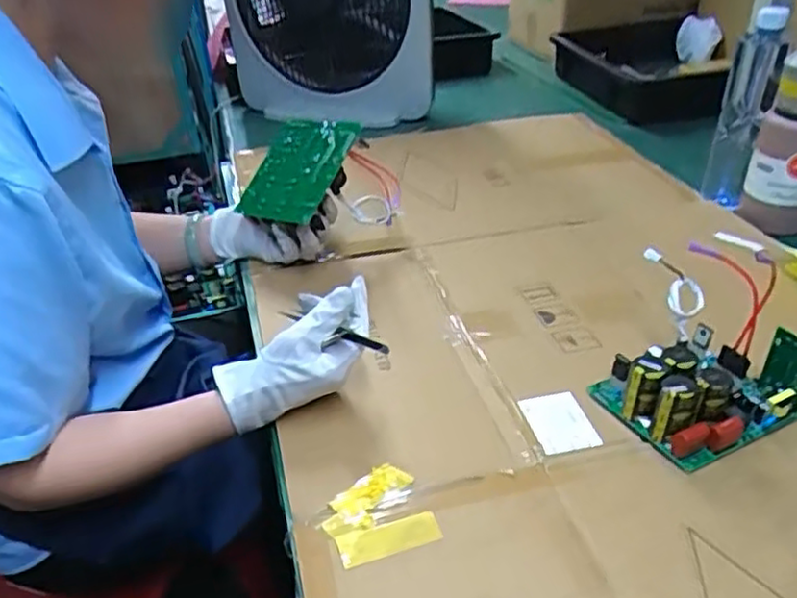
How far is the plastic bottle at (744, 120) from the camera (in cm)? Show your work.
Edges: (775, 5), (713, 202)
Actual size: about 26.2 cm
Size in pixels = sqrt((775 - 713)^2 + (202 - 5)^2) = 207 px
Focal length: about 690 px
Distance = focal length * actual size / size in pixels = 690 * 26.2 / 207 = 87.3 cm
